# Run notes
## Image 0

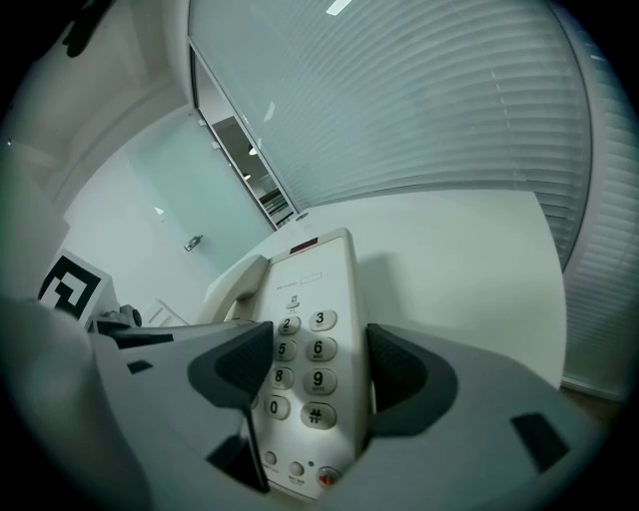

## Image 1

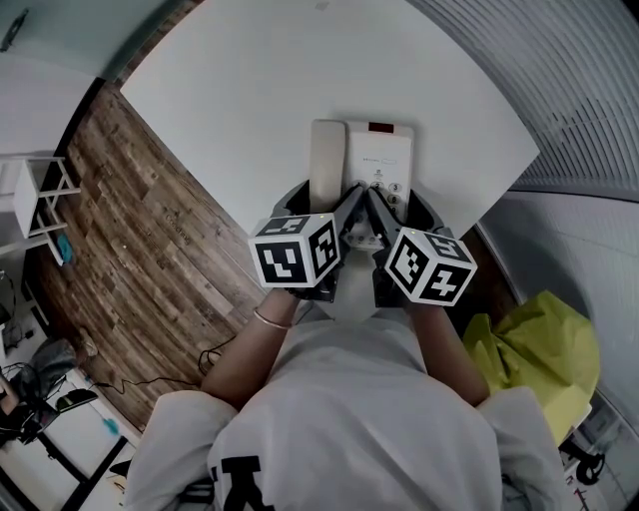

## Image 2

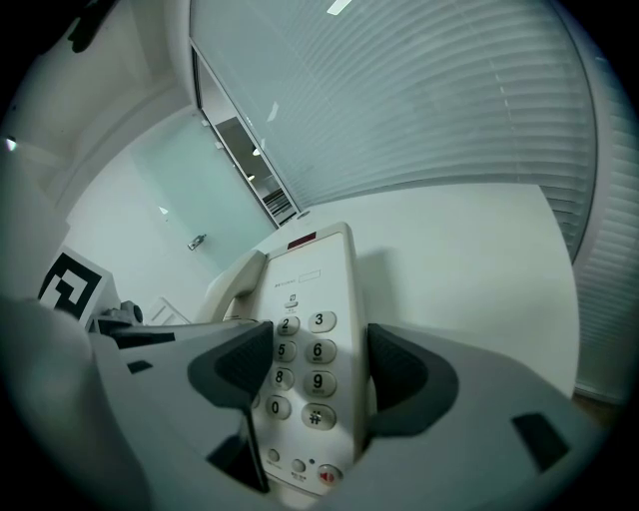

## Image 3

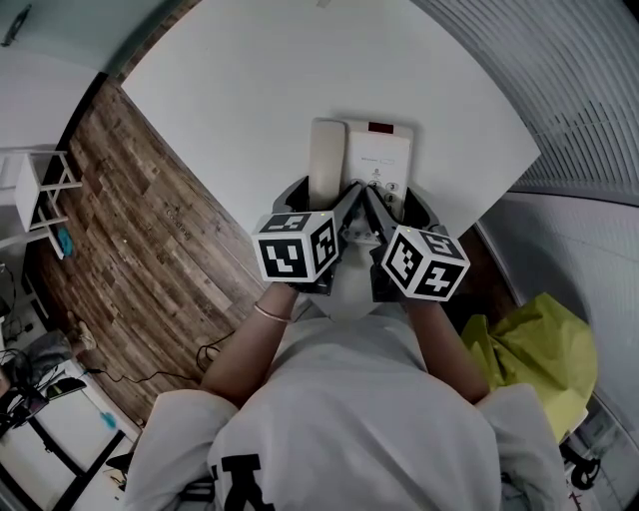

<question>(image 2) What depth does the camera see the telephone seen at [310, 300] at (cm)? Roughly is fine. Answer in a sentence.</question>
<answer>Its depth is about 11 centimeters.</answer>
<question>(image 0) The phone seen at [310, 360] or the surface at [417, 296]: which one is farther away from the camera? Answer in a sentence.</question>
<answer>The farther one is the surface at [417, 296].</answer>
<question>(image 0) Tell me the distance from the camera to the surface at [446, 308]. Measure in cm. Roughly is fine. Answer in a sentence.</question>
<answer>That's 11 centimeters.</answer>
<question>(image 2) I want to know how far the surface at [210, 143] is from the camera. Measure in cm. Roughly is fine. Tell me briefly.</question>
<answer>About 115 centimeters from the camera.</answer>
